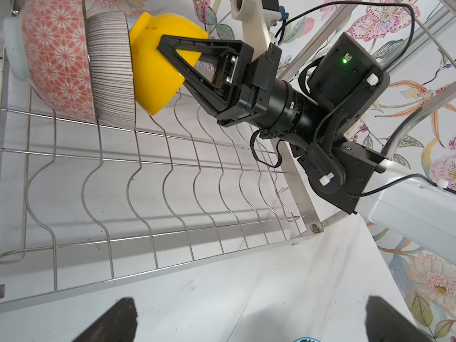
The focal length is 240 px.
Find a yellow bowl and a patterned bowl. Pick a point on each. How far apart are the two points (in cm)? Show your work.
Yellow bowl: at (159, 80), depth: about 22.8 cm
Patterned bowl: at (53, 12), depth: about 18.4 cm
Difference in the image plane: about 7.3 cm
Depth difference = 22.8 - 18.4 = 4.4 cm
Total distance = sqrt(difference in the image plane^2 + depth difference^2) = sqrt(7.3^2 + 4.4^2) = 8.5 cm
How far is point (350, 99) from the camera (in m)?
0.24
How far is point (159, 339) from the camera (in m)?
0.23
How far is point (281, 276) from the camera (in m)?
0.37
